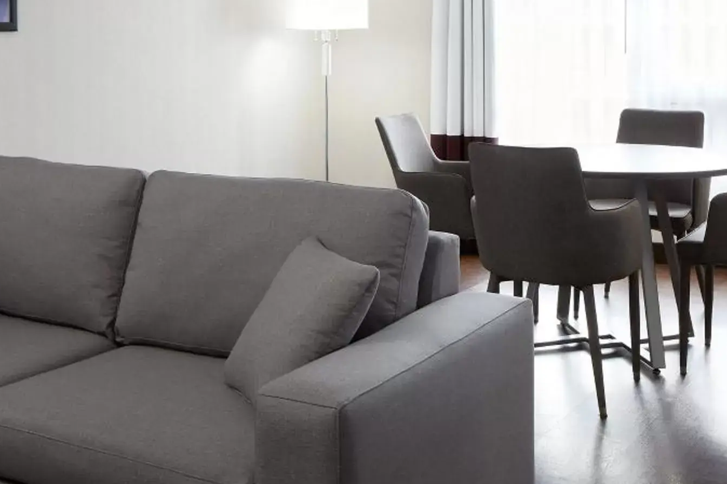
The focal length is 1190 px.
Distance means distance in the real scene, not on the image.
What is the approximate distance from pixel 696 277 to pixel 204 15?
3.08 metres

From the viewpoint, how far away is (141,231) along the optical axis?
10.4 feet

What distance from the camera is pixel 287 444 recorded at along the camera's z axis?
210 centimetres

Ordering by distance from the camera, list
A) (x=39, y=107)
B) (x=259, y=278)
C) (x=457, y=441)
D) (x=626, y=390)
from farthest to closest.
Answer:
(x=39, y=107)
(x=626, y=390)
(x=259, y=278)
(x=457, y=441)

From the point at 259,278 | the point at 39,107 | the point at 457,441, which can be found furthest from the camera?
the point at 39,107

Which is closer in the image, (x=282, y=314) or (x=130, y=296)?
(x=282, y=314)

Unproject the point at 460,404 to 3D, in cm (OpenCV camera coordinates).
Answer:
(20, 34, 248)

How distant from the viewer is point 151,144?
6.03 meters

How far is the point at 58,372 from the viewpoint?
2823mm

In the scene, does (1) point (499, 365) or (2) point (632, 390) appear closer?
(1) point (499, 365)

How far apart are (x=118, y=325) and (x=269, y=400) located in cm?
114

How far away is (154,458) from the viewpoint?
231 cm

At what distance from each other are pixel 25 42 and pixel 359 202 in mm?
2824

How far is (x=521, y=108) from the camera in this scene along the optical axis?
287 inches

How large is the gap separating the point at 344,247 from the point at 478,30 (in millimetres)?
4549

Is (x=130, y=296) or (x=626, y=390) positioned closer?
(x=130, y=296)

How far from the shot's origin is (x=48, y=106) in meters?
5.29

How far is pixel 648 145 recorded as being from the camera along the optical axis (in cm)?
559

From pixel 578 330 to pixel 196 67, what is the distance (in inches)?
99.0

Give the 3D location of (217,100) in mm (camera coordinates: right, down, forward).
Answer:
(-815, -789, 6559)

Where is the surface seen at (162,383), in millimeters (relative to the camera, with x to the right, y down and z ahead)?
(-466, 329, 2720)

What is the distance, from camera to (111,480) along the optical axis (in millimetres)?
2355

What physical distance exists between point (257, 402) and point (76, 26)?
12.2ft
